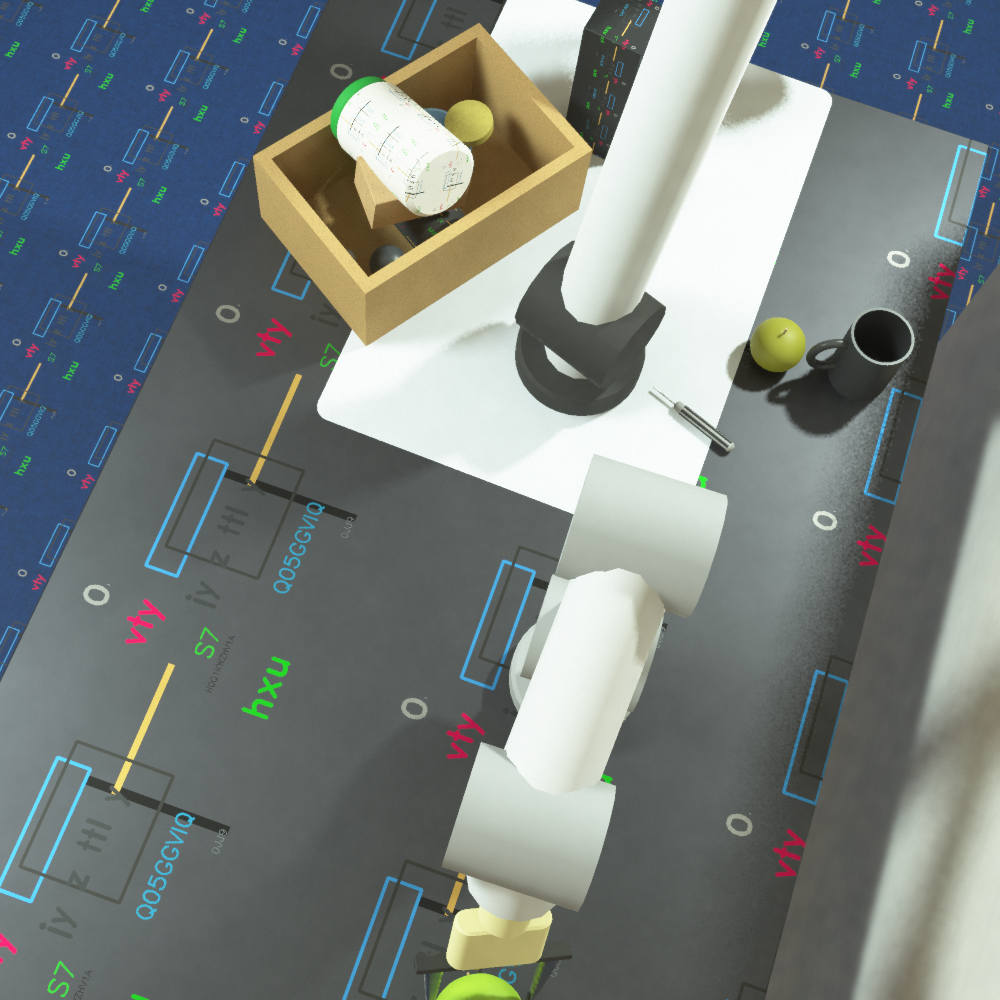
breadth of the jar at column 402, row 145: 0.08 m
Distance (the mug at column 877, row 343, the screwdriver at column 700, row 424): 0.22 m
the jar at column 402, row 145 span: 0.17 m
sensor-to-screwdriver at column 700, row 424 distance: 1.64 m
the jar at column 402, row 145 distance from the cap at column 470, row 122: 0.16 m
